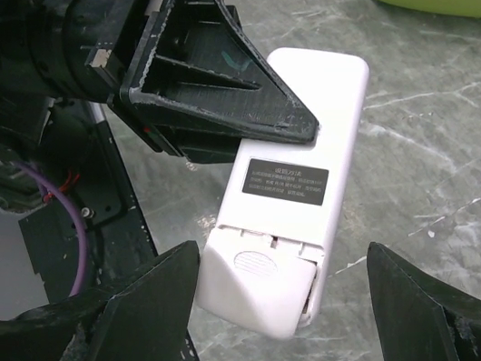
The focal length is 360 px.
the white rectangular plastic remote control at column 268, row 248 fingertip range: 0.7 cm
